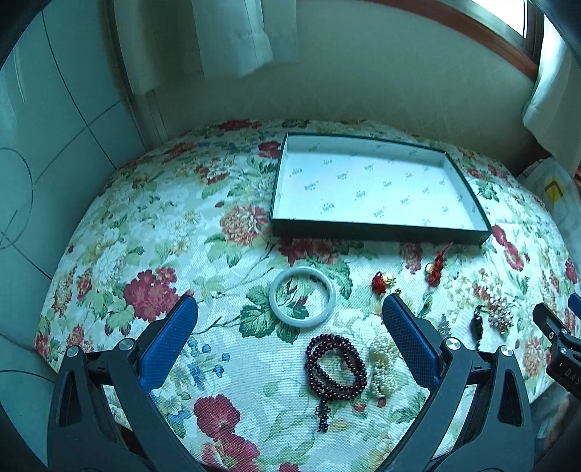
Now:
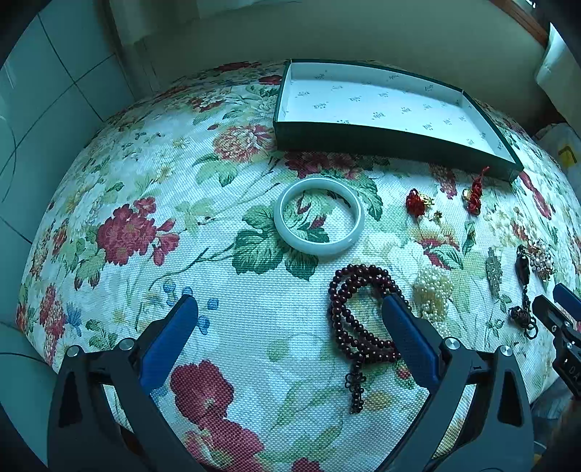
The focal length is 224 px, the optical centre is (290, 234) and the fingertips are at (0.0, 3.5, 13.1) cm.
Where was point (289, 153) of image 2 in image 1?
[282, 238]
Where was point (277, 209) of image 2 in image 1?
[272, 291]
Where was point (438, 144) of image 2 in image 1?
[407, 229]
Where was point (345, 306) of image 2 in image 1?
[317, 362]
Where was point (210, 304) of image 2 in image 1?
[224, 357]
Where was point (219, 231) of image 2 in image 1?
[228, 304]
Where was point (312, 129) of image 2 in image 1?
[300, 224]
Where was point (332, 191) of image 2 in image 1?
[313, 275]
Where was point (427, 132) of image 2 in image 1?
[403, 208]
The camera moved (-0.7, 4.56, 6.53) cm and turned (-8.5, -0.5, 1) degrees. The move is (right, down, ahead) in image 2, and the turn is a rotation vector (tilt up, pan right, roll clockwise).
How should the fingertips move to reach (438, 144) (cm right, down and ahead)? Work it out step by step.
Match in image 1: (407, 229)
Lens distortion: too large to triangulate
Estimated depth: about 17.7 cm
Right of the camera: about 15.0 cm
Down from the camera: about -9.1 cm
From the fingertips = (right, down, depth) - fingertips = (15.0, -9.1, 17.7) - (0.0, 3.5, 13.1) = (15.0, -12.6, 4.6) cm
Is that point where the fingertips would close? no
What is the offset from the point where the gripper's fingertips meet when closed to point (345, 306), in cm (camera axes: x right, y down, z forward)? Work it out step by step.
Match in image 1: (317, 362)
Lens distortion: large, but it mostly cancels out here
Corrected for the turn = (317, 362) rotated by (8.5, 0.5, -1) degrees = (319, 321)
Shift in x = 319 - 345 = -26 px
Pixels from centre = 319 - 290 = 29 px
Depth = (focal length * move right - pixels from centre * move ahead) / shift = (224 * (-0.7) - 29 * 6.53) / (-26) = (-156.8 - 189.37) / (-26) = -346.17 / (-26) = 13.3 cm
Right of the camera: about 3.5 cm
Down from the camera: about 4.5 cm
From the fingertips = (right, down, depth) - fingertips = (3.5, 4.5, 13.3) - (0.0, 3.5, 13.1) = (3.5, 1.0, 0.2) cm
Is that point where the fingertips would close? maybe
